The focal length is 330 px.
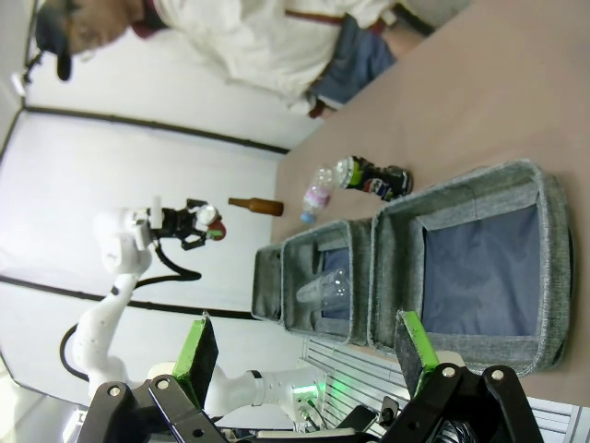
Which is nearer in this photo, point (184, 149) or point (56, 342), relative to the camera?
point (56, 342)

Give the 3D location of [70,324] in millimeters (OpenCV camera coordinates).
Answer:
(-1103, 471, 1335)

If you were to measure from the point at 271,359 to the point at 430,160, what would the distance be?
4.544 ft

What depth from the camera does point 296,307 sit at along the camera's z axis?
785mm

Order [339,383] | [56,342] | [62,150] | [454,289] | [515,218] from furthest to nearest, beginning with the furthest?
[62,150] > [56,342] > [339,383] > [454,289] > [515,218]

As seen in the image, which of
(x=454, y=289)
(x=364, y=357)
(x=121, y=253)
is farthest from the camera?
(x=364, y=357)

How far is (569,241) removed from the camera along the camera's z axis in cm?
27.3

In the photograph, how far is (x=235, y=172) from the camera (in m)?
1.87

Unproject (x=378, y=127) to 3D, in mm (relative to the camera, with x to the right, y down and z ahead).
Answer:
(178, -216, 684)

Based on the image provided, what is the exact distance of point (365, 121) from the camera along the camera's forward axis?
0.74 metres

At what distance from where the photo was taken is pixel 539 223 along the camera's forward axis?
31.8 cm

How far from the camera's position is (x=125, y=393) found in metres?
0.08

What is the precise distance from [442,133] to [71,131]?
1835 millimetres

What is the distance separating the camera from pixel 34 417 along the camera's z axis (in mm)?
1874

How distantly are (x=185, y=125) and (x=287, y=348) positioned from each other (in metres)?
1.35

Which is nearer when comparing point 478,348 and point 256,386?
point 478,348

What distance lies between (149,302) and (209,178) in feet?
2.42

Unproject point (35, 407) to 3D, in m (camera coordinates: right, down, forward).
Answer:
(-2.209, 1.520, 1.909)

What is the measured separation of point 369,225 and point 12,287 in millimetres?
1693

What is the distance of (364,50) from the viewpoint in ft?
2.35

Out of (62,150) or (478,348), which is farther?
(62,150)

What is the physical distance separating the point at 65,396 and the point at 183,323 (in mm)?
848

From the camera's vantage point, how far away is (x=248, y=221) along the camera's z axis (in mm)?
1768
